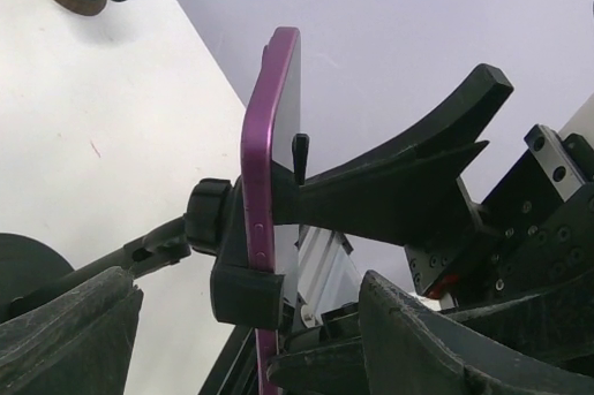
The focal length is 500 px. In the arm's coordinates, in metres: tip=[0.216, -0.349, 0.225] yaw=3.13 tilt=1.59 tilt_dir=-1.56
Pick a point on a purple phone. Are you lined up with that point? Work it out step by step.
Purple phone: at (270, 128)
Going straight down, the gripper lands at: (233, 282)
Error right in the image ≈ -0.031 m (measured parallel to the ground, though from here the point appears right of the landing spot)
Error up in the image ≈ 0.014 m
Image right, in the arm's axes = (cos(yaw), sin(yaw)) = (cos(3.13), sin(3.13)) = (-1.000, 0.012)
Image up, in the arm's axes = (-sin(yaw), cos(yaw)) = (-0.012, -1.000)
Move = error right × image right + error up × image up = -0.031 × (-1.000, 0.012) + 0.014 × (-0.012, -1.000) = (0.031, -0.014) m
Target = tip + move = (0.216, -0.349) + (0.031, -0.014) = (0.247, -0.363) m
Length of the move = √(0.031² + (-0.014)²) = 0.034 m
Lined up (within 0.02 m)? 0.034 ≥ 0.02, so no
